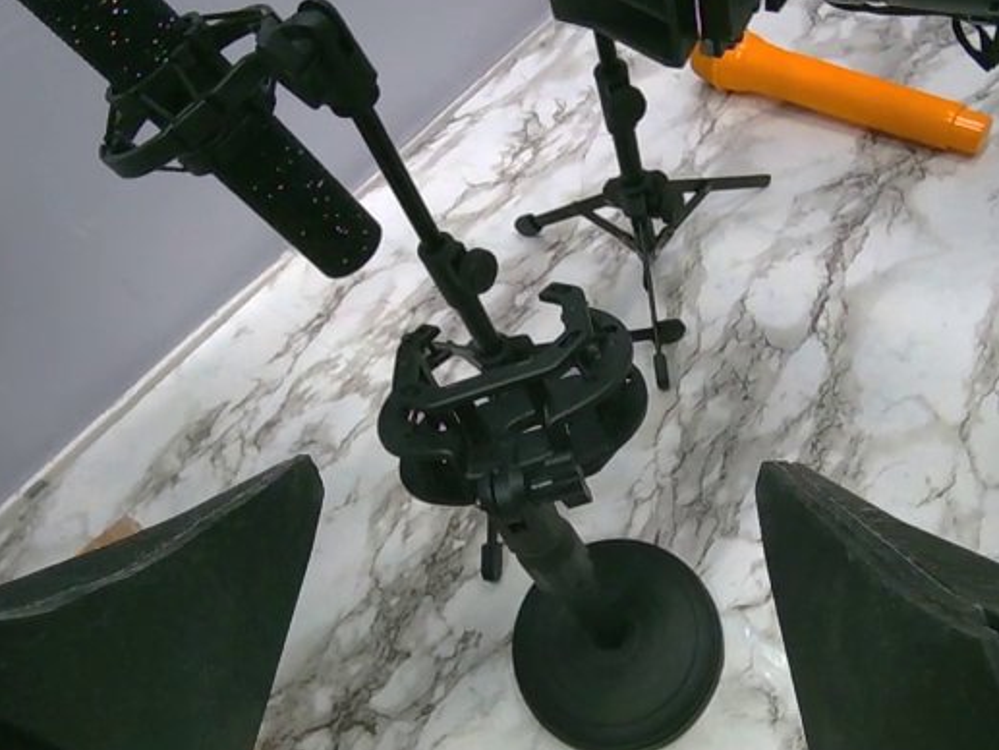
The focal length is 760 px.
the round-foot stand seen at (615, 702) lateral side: Right
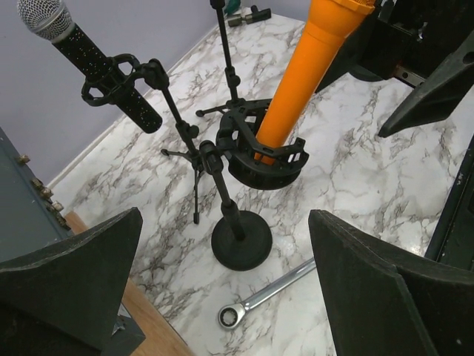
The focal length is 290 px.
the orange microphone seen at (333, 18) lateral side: Right
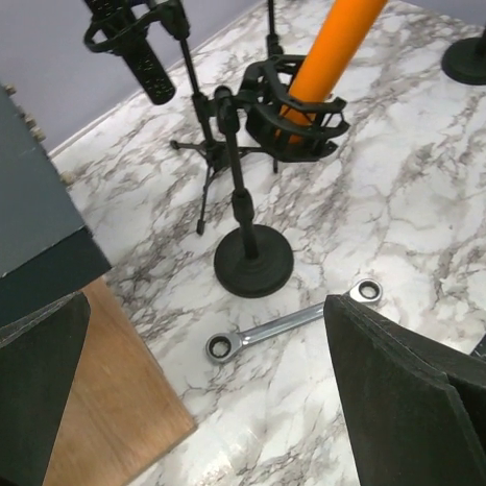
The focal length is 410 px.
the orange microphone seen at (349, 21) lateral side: Right
